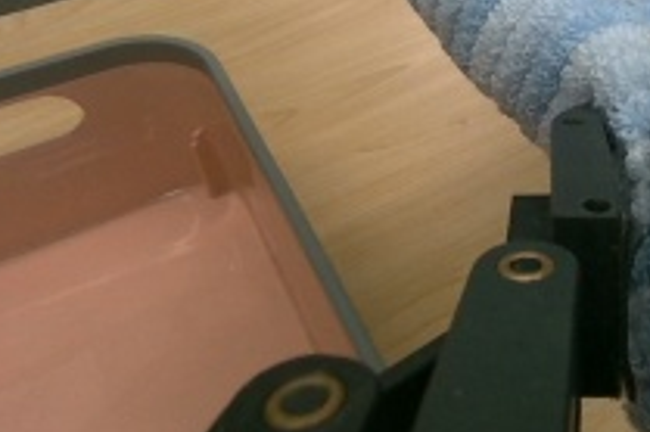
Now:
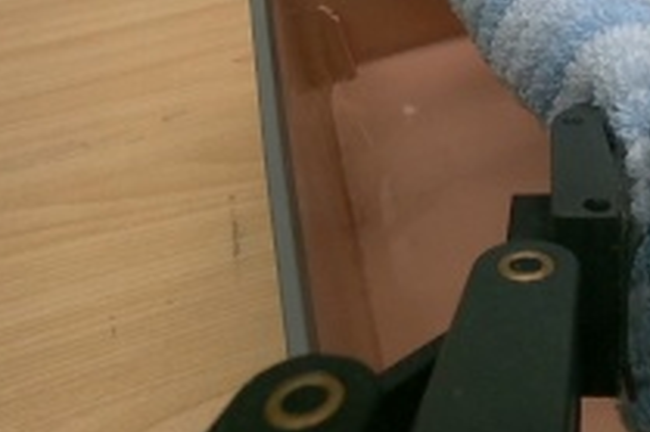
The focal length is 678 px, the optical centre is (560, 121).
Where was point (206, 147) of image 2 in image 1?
out of view
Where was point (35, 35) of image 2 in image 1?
out of view
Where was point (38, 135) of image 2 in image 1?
out of view
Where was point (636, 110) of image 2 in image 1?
moved
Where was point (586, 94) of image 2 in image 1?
moved
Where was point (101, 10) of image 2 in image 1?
out of view
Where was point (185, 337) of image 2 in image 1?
out of view
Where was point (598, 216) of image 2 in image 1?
on the gripper
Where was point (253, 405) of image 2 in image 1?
on the gripper
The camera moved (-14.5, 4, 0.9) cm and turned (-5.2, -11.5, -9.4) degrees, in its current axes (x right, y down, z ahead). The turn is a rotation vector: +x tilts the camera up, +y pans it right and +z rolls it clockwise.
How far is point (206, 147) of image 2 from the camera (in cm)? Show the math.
In image 1: out of view, so can't triangulate
Depth by eye ≈ 28.6 cm
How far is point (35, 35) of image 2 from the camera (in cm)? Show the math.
In image 1: out of view, so can't triangulate
Depth by eye ≈ 32.9 cm
